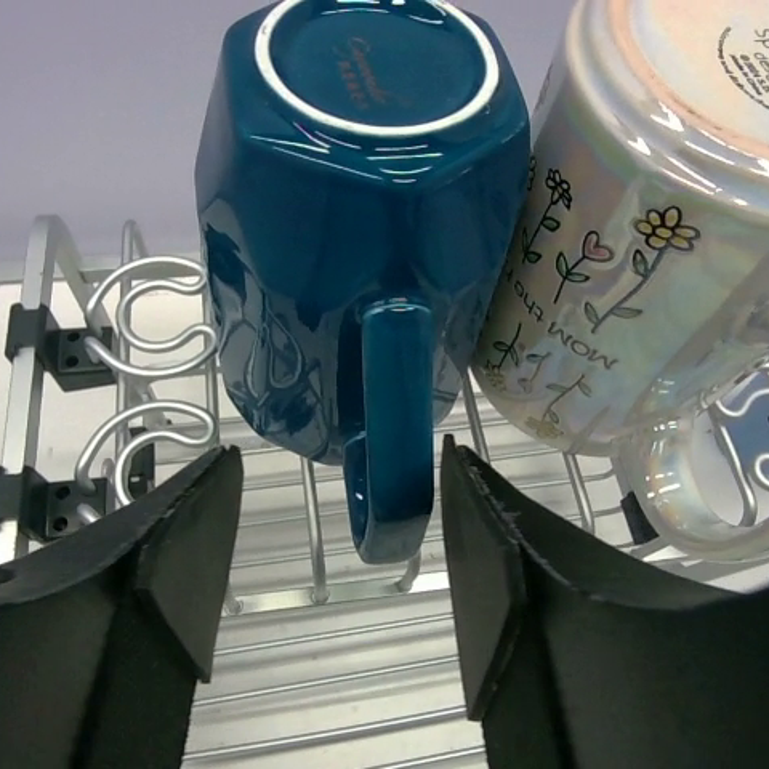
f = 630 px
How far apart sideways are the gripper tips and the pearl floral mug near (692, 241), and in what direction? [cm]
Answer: 7.0 cm right
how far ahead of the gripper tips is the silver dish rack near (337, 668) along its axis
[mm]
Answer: 50 mm
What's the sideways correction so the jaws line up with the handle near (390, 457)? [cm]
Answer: 1.2 cm right
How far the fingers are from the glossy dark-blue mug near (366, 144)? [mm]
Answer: 79 mm
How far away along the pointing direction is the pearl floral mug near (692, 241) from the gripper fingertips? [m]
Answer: 0.019 m
